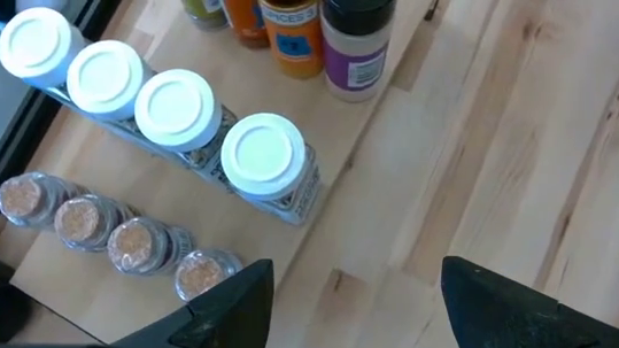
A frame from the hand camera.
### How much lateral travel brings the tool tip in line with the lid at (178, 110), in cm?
Left by 8.9 cm.

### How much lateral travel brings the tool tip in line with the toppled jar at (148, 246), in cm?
Left by 12.2 cm.

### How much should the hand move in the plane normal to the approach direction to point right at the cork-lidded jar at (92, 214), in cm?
Left by 16.3 cm and down by 3.2 cm.

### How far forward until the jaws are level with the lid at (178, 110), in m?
0.113 m.

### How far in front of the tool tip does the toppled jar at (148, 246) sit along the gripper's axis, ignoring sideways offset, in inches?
4.8 in.

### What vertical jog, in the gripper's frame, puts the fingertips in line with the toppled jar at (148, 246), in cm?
Down by 4.9 cm.

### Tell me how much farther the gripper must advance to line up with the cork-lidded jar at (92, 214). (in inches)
5.2 in.

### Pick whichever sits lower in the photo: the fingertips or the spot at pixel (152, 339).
The spot at pixel (152, 339).

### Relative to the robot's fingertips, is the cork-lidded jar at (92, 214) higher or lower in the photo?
Higher.

